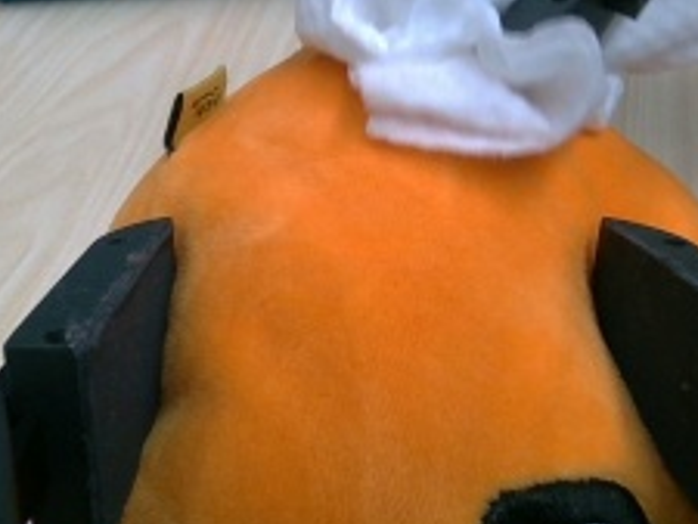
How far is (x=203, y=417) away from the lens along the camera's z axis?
7.5 centimetres

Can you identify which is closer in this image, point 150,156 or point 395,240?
point 395,240

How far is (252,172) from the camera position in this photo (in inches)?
3.50

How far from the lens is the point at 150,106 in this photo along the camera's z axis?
0.810 feet

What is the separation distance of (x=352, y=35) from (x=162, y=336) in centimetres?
5.1

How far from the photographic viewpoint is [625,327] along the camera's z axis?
0.274ft

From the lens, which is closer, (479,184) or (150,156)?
(479,184)

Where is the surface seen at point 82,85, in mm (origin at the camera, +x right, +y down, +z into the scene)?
(-103, -69, 253)

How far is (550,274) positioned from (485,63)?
0.102 ft

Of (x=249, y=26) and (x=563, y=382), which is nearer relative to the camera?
(x=563, y=382)

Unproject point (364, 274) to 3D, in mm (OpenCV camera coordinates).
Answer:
(2, 1, 79)

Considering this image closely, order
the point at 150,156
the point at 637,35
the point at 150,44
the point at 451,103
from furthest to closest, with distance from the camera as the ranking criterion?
the point at 150,44
the point at 150,156
the point at 637,35
the point at 451,103

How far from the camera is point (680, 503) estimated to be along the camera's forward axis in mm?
76

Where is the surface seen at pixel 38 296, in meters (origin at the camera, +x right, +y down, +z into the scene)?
(-0.090, 0.010, 0.193)

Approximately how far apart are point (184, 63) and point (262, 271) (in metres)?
0.207

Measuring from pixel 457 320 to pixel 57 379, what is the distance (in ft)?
0.140

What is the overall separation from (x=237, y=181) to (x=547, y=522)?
5.4 cm

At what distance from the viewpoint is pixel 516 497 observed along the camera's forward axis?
0.222 ft

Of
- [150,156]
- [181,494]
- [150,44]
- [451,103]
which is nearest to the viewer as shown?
[181,494]

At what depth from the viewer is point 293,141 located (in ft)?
0.295

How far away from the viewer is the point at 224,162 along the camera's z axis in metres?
0.092

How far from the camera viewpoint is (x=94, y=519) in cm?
6.6
